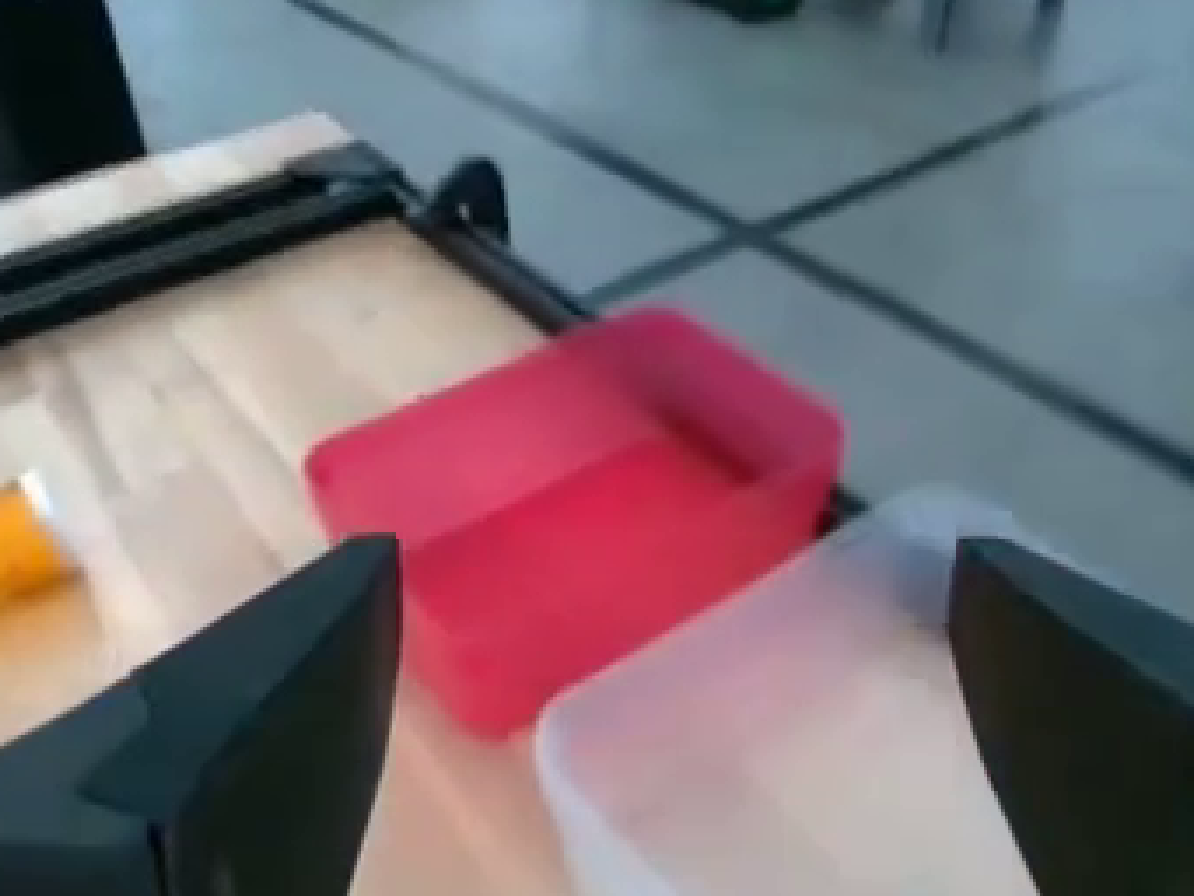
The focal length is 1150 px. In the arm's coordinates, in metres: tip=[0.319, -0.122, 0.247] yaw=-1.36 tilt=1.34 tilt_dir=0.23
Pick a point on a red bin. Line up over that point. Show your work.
Red bin: at (565, 498)
Going straight down, the gripper lands: below the image
Gap right in the image ≈ -0.027 m
Gap up in the image ≈ 0.324 m
Image right, in the arm's axes = (cos(yaw), sin(yaw)) = (cos(-1.36), sin(-1.36)) = (0.209, -0.978)
Image up, in the arm's axes = (-sin(yaw), cos(yaw)) = (0.978, 0.209)
Move = gap right × image right + gap up × image up = -0.027 × (0.209, -0.978) + 0.324 × (0.978, 0.209) = (0.311, 0.094) m
New position = tip + move = (0.319, -0.122) + (0.311, 0.094) = (0.630, -0.028) m
Distance to move = √(0.311² + 0.094²) = 0.325 m
Lined up before the move (within 0.02 m)? 0.325 ≥ 0.02, so no
